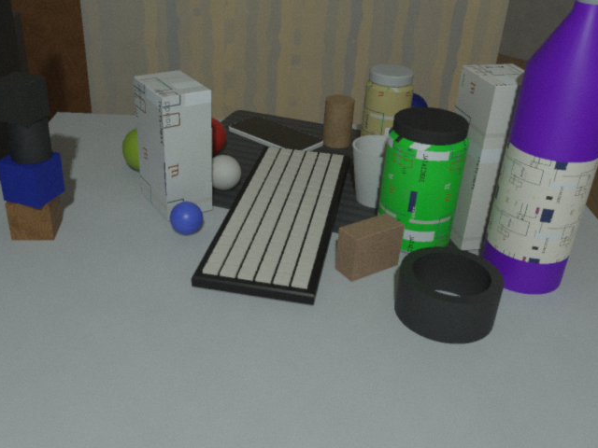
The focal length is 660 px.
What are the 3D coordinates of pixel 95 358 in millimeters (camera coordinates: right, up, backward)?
(-184, -122, -586)

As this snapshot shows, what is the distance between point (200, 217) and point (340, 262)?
0.175 meters

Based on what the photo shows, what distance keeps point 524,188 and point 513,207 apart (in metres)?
0.026

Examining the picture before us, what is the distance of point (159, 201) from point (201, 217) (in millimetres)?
74

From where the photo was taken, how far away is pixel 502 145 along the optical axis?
2.364 ft

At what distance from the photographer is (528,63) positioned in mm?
642

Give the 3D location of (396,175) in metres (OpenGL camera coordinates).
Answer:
(0.107, 0.054, -0.731)

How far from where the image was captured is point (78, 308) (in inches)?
25.46

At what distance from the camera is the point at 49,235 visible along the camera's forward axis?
0.749 m

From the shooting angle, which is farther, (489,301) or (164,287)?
(164,287)

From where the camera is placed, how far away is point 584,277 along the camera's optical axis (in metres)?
0.753

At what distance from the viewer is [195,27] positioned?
127.9cm

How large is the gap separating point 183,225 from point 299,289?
0.174 metres

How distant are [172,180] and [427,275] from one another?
31.6 cm

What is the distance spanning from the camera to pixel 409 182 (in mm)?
724

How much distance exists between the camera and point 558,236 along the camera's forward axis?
683mm

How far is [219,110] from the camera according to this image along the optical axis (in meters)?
1.365

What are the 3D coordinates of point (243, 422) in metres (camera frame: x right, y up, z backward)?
(-0.045, -0.162, -0.533)

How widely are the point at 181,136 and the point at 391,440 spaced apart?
41.6 cm
